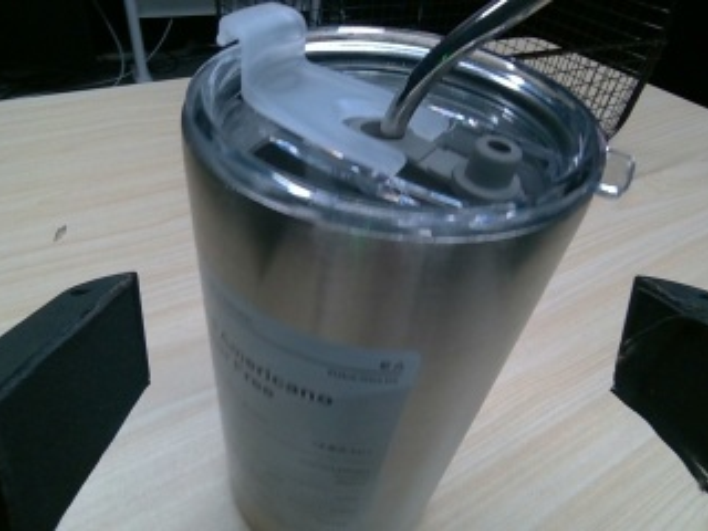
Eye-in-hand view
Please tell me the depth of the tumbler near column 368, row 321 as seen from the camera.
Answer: Approx. 93 mm.
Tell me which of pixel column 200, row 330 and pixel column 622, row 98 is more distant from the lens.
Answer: Pixel column 622, row 98.
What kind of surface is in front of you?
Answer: It is a light tabletop with a wood-grain look.
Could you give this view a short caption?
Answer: Steel tumbler between two gripper fingers
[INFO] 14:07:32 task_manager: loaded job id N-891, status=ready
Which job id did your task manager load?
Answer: N-891
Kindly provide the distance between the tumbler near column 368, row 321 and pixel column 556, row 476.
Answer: Approx. 177 mm.
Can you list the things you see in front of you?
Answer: I see a metal tumbler with a label, a clear lid, a metal straw, and a black wire mesh basket behind it, with my gripper's two dark fingers at the sides.
